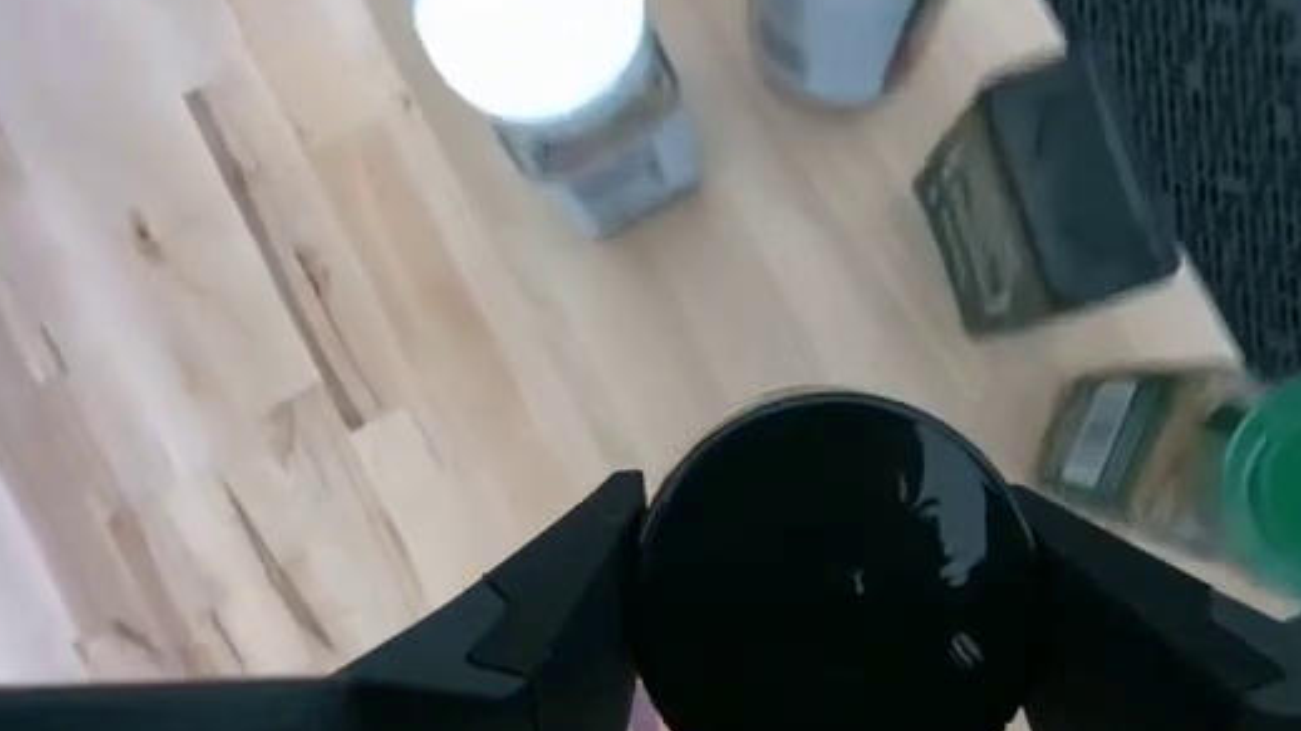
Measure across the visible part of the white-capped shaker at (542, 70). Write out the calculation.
True size: about 3.9 cm
Endpoints: (466, 97), (654, 32)
Apparent size = sqrt((654 - 466)^2 + (97 - 32)^2) = 199 px
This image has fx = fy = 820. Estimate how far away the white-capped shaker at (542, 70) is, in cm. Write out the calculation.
Distance = focal length * true size / apparent size = 820 * 3.9 / 199 = 16.1 cm
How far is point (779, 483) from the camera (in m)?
0.088
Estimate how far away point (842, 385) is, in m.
0.262
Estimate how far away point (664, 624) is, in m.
0.087
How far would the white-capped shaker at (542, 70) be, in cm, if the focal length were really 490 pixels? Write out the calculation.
Distance = focal length * true size / apparent size = 490 * 3.9 / 199 = 9.6 cm
